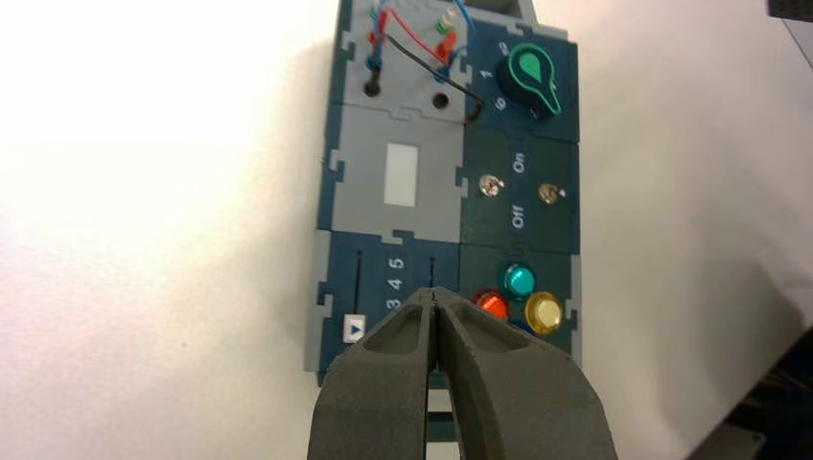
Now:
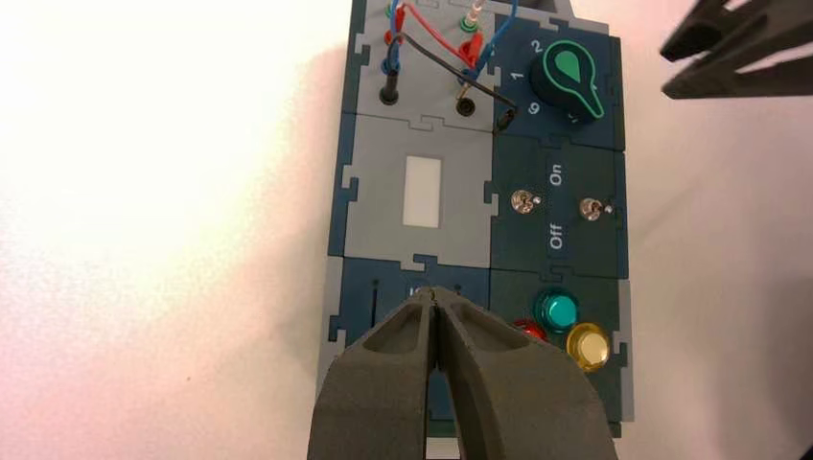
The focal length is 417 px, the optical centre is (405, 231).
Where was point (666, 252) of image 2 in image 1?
[617, 236]
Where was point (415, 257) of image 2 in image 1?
[394, 232]
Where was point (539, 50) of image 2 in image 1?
[505, 52]
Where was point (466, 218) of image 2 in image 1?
[439, 198]
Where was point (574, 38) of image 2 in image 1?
[537, 43]
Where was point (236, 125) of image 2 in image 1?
[229, 112]
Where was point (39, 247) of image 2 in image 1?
[42, 222]
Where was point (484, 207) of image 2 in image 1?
[455, 189]
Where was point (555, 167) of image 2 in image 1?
[518, 156]
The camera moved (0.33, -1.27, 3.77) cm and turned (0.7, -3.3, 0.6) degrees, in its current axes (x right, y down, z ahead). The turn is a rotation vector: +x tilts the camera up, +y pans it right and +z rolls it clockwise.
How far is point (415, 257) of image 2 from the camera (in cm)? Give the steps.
In image 1: (394, 232)
Lens distortion: small
With the camera's turn undone = (394, 232) rotated by (-0.7, 3.3, -0.6) degrees = (418, 237)
Disparity in y = 237 - 257 = -20 px
Pixels from centre = 237 - 231 = 6 px
Depth = (focal length × move down - pixels from centre × move ahead) / disparity = (417 × (-1.27) - 6 × 3.77) / (-20) = (-529.59 - 22.62) / (-20) = -552.21 / (-20) = 27.6 cm
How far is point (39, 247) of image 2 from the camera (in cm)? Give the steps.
In image 1: (42, 222)
Lens distortion: small
With the camera's turn undone = (42, 222) rotated by (-0.7, 3.3, -0.6) degrees = (82, 231)
Disparity in x = 82 - 39 = 43 px
Pixels from centre = 82 - 405 = -323 px
Depth = (focal length × move right - pixels from centre × move ahead) / disparity = (417 × 0.33 - (-323) × 3.77) / 43 = (137.61 - (-1217.71)) / 43 = 1355.32 / 43 = 31.5 cm
